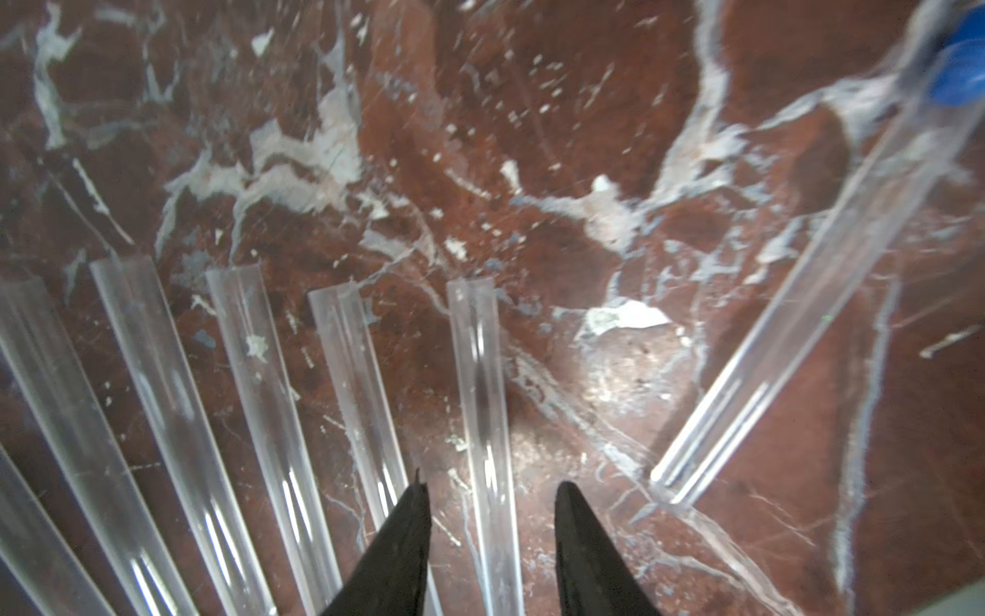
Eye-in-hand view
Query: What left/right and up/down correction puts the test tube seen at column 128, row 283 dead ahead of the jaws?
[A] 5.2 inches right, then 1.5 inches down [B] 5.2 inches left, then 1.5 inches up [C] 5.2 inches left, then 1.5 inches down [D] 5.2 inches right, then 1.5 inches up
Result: B
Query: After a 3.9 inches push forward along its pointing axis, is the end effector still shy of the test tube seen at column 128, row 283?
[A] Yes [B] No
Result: B
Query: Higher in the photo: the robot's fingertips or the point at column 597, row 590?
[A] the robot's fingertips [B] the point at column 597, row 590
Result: A
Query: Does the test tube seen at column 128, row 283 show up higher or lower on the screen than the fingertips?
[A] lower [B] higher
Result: B
